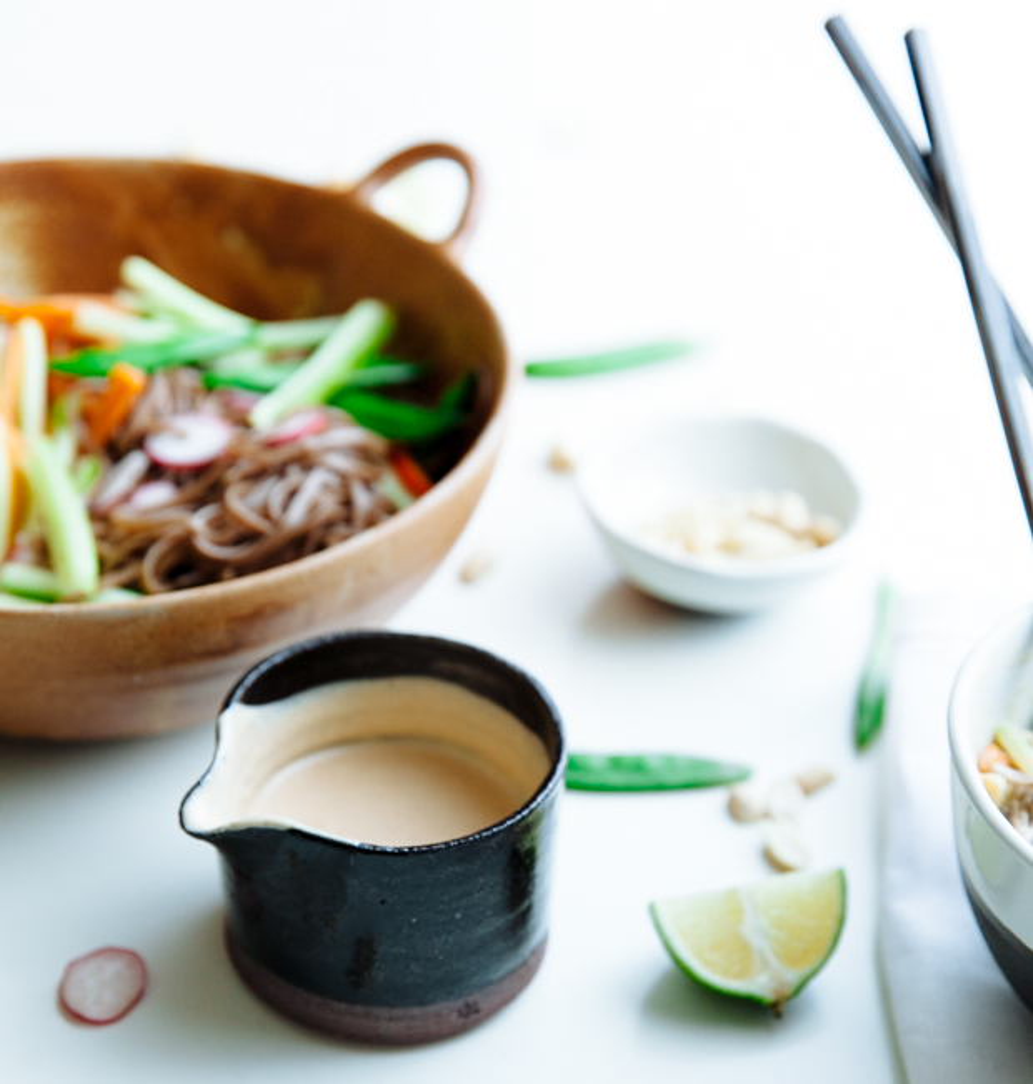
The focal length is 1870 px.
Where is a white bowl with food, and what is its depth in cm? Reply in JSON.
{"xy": [722, 510], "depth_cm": 62.9}
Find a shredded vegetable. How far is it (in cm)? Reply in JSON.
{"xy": [329, 363], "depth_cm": 64.5}
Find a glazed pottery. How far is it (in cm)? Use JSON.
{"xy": [380, 896], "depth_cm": 45.6}
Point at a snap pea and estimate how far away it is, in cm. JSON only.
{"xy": [150, 353], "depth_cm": 63.5}
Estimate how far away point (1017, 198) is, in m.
0.83
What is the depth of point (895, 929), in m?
0.51
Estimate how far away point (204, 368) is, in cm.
65.6
